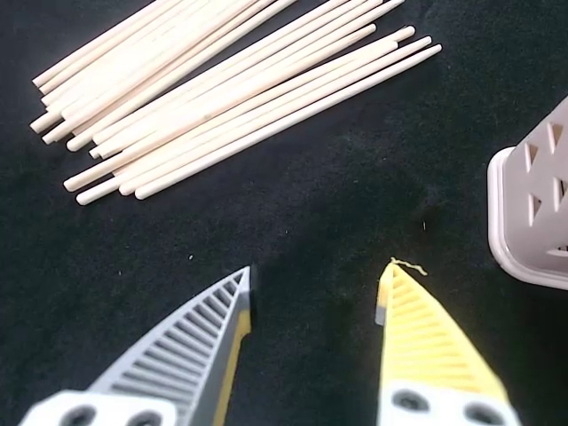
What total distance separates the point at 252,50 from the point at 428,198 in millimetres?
124

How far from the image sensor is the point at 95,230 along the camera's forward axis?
0.19 m

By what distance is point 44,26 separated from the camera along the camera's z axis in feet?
0.75

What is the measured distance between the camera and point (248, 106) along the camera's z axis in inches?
8.35

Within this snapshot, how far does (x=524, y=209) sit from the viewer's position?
17.5 cm

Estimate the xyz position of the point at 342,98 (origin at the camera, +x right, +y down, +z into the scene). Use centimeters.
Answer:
(3.7, -6.0, 21.8)

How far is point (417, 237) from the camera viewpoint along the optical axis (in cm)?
19.4

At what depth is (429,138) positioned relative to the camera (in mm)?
214

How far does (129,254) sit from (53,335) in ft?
0.15

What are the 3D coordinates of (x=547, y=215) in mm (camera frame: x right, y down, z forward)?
(106, 3, 157)

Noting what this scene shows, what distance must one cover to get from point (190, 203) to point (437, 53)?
166mm

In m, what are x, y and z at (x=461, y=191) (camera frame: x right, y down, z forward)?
(0.094, -0.009, 0.204)

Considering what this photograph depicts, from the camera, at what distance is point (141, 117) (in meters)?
0.21

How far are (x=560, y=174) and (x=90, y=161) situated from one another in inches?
8.07

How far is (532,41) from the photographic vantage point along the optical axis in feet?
0.80

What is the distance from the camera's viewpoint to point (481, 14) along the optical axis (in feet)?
0.81

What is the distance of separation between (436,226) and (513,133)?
0.240 feet

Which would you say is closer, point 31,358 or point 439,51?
point 31,358

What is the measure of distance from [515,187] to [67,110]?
0.22 metres
